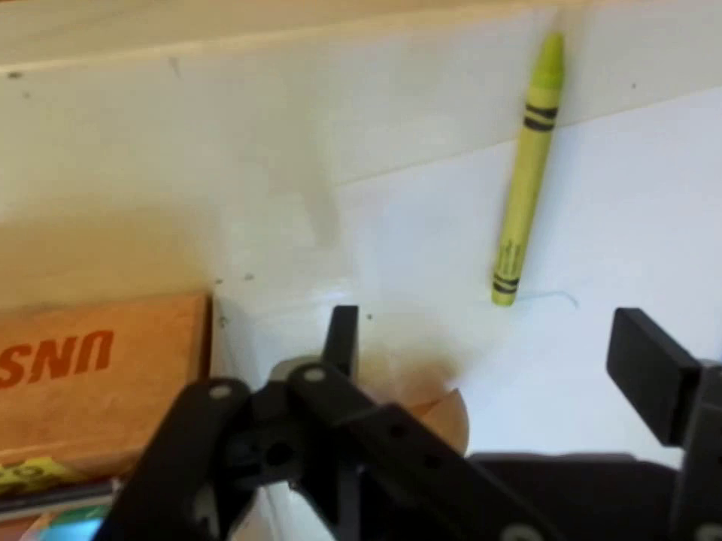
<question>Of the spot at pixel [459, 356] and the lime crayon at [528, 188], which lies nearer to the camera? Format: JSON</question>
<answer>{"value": "lime crayon at [528, 188]"}</answer>
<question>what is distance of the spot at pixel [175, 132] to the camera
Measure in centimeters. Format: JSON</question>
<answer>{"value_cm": 14.0}</answer>
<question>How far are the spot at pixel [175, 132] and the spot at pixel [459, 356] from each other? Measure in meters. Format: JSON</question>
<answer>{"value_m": 0.134}</answer>
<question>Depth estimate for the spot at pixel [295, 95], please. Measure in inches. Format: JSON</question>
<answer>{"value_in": 5.4}</answer>
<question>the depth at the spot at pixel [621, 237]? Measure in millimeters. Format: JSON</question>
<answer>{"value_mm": 188}</answer>
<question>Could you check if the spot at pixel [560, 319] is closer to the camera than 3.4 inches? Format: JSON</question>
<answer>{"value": false}</answer>
